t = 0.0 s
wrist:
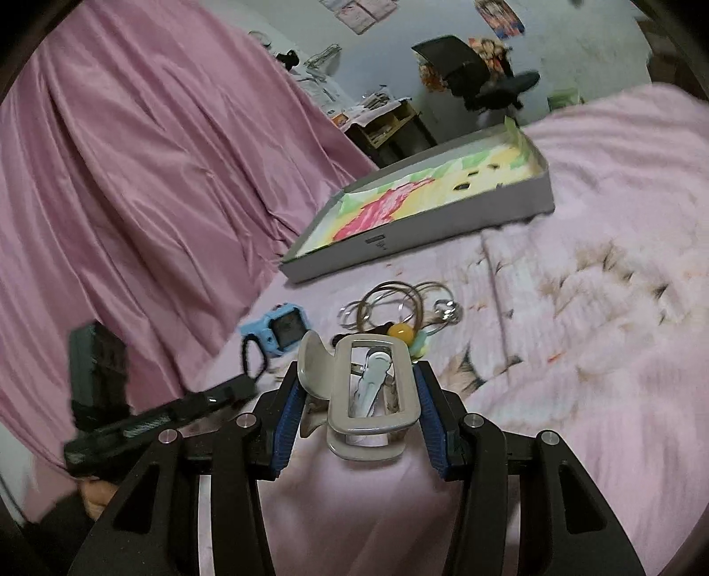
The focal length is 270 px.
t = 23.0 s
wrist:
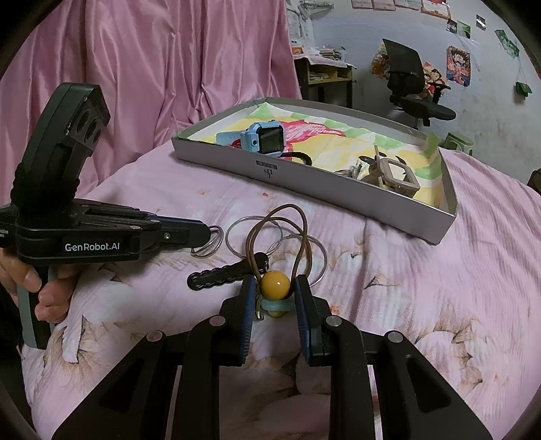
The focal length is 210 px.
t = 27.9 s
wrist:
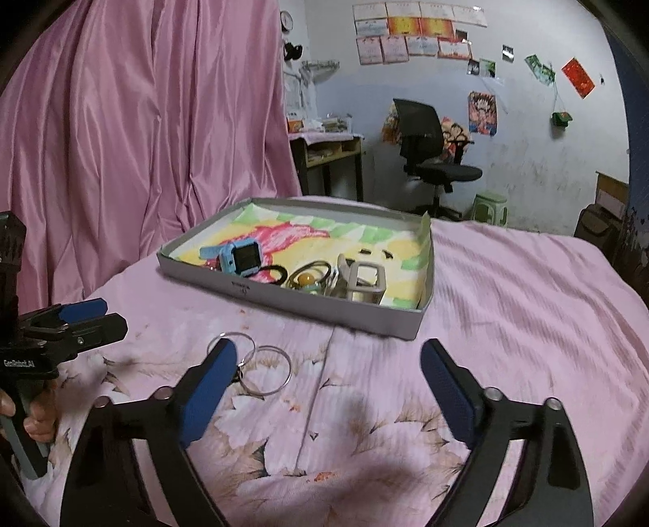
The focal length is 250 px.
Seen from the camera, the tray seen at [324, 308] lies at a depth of 22.6 cm.
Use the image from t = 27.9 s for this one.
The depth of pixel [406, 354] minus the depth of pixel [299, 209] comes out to -27.0 cm.
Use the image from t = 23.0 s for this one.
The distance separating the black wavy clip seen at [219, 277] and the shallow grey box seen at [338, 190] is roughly 11.9 cm.
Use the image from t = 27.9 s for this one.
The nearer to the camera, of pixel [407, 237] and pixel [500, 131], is pixel [407, 237].
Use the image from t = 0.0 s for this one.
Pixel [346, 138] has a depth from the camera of 93.3 cm.
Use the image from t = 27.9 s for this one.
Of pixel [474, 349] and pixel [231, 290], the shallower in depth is pixel [474, 349].
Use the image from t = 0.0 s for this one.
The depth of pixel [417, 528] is 7.3 cm.
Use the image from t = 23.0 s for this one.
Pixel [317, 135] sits 29.4 cm from the camera.
